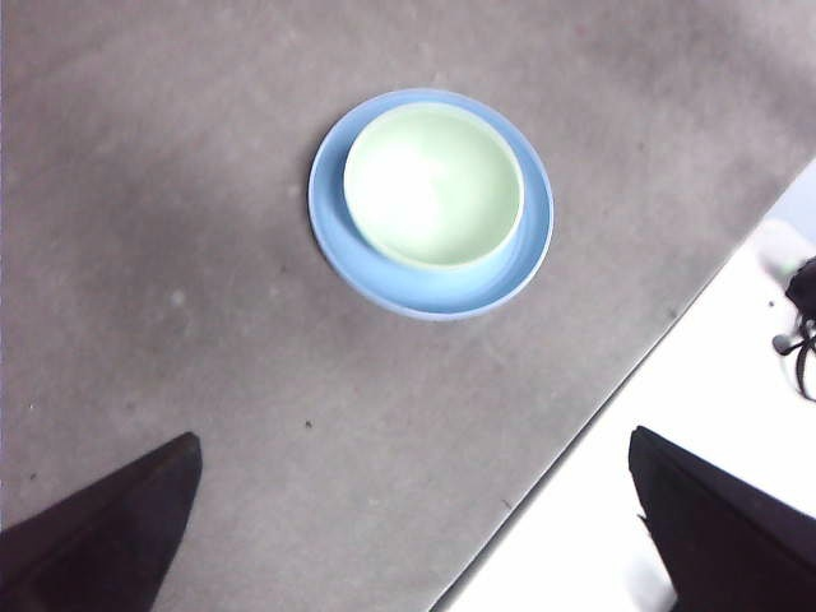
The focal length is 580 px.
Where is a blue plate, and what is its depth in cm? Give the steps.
Pixel: (412, 292)
Opposite edges: (309, 204), (552, 204)
Size in pixels = 552 − 309 = 243 px
Real size ≈ 20.1 cm
Distance from the camera = focal length × real size / size in pixels = 580 × 20.1 / 243 = 48.0 cm
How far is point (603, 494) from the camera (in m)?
0.448
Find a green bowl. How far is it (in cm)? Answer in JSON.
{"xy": [431, 179], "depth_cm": 49.4}
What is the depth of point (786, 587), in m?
0.077
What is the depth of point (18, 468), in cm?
39.1
